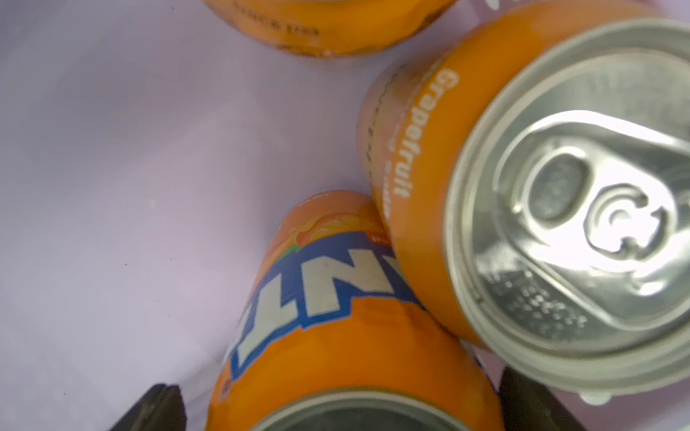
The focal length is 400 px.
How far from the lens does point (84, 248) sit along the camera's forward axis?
170 millimetres

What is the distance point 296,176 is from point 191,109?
0.050 meters

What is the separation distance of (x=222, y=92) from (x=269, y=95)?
1.9cm

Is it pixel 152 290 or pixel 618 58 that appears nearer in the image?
pixel 618 58

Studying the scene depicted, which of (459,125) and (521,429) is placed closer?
(459,125)

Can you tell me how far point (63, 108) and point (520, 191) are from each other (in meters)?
0.170

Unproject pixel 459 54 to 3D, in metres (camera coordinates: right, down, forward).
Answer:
(0.021, -0.028, 0.072)

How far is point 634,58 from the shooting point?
6.2cm

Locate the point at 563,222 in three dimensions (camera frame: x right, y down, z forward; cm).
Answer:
(3.5, 0.1, 6.7)

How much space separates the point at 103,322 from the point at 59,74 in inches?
4.15

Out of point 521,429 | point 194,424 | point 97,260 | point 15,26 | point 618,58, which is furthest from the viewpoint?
point 194,424

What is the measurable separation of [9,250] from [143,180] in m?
0.070

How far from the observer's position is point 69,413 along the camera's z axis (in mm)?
196

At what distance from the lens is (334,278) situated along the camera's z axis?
0.314 ft

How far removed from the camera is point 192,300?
181 mm

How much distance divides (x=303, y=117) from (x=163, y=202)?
0.229ft

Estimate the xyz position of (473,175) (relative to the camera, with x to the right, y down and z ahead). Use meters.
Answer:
(0.020, -0.006, 0.064)

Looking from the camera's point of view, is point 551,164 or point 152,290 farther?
point 152,290

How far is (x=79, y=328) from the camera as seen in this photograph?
182mm

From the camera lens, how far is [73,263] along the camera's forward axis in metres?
0.171

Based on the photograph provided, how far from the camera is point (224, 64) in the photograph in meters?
0.149

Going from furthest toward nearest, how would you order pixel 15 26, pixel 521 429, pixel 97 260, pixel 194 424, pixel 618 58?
pixel 194 424 > pixel 97 260 > pixel 15 26 > pixel 521 429 > pixel 618 58

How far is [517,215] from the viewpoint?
6.7 centimetres
